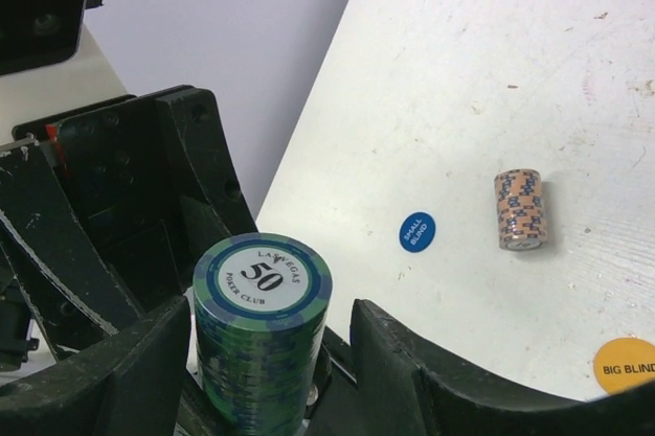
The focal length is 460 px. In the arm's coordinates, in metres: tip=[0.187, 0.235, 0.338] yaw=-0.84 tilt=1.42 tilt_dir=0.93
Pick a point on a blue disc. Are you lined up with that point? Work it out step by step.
Blue disc: pixel (419, 227)
Spot straight below the gripper: (634, 394)
Gap right in the image ≈ -0.159 m
Gap up in the image ≈ 0.209 m
Image right, in the arm's axes = (cos(yaw), sin(yaw)) = (cos(-0.84), sin(-0.84)) = (0.667, -0.745)
Image up, in the arm's axes = (-sin(yaw), cos(yaw)) = (0.745, 0.667)
Move = gap right × image right + gap up × image up = -0.159 × (0.667, -0.745) + 0.209 × (0.745, 0.667) = (0.050, 0.258) m
New position = tip + move = (0.187, 0.235) + (0.050, 0.258) = (0.237, 0.493) m
Distance to move = √(0.050² + 0.258²) = 0.263 m
Lined up (within 0.02 m)? 0.263 ≥ 0.02, so no
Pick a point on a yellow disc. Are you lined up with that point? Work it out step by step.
Yellow disc: pixel (631, 361)
Spot straight below the gripper: (634, 394)
Gap right in the image ≈ 0.006 m
Gap up in the image ≈ 0.023 m
Image right, in the arm's axes = (cos(yaw), sin(yaw)) = (cos(-0.84), sin(-0.84)) = (0.667, -0.745)
Image up, in the arm's axes = (-sin(yaw), cos(yaw)) = (0.745, 0.667)
Move = gap right × image right + gap up × image up = 0.006 × (0.667, -0.745) + 0.023 × (0.745, 0.667) = (0.021, 0.011) m
New position = tip + move = (0.187, 0.235) + (0.021, 0.011) = (0.208, 0.246) m
Distance to move = √(0.021² + 0.011²) = 0.024 m
Lined up (within 0.02 m)? 0.024 ≥ 0.02, so no
